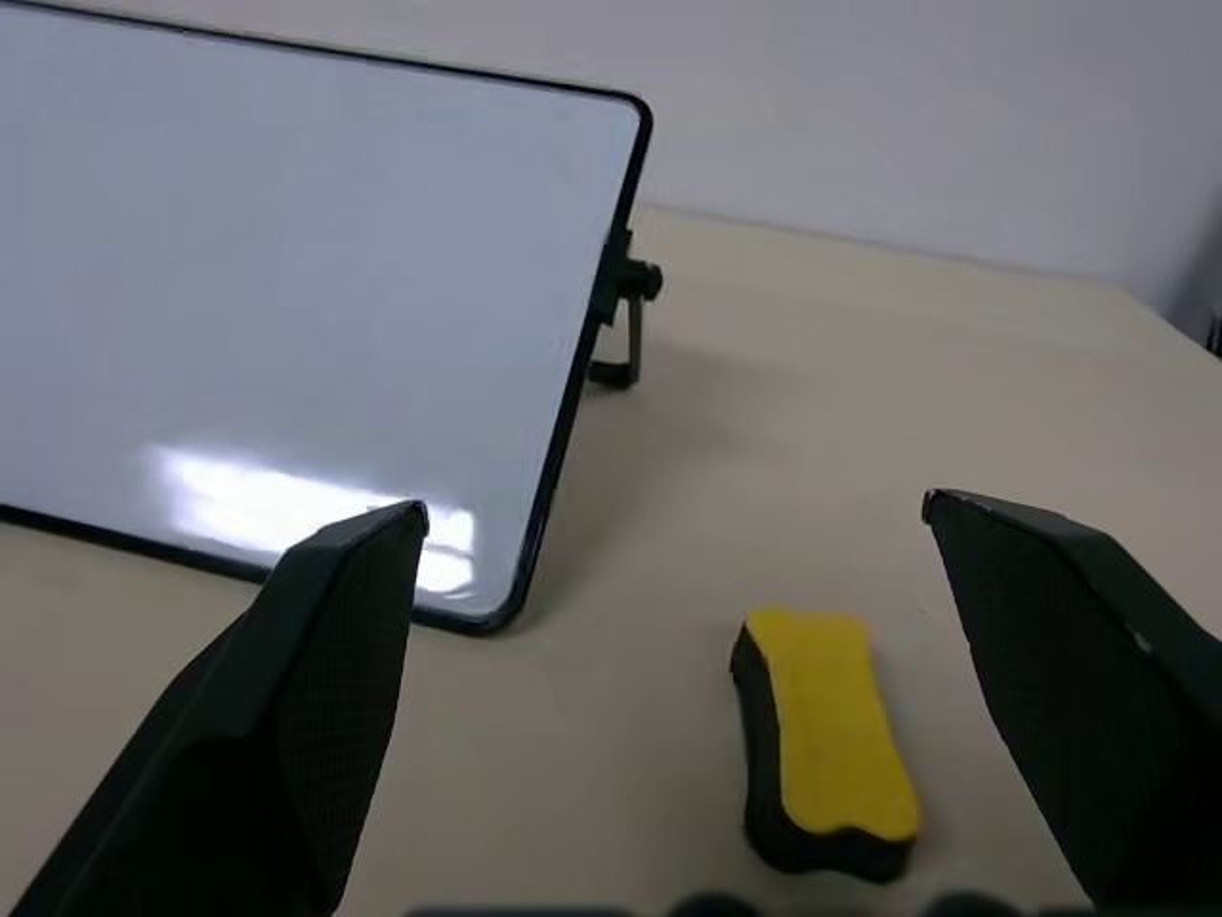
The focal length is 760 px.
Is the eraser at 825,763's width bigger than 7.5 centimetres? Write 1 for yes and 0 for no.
0
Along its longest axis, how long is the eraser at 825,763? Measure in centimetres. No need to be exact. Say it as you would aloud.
Seven centimetres
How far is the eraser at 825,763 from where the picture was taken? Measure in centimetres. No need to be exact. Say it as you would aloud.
Nineteen centimetres
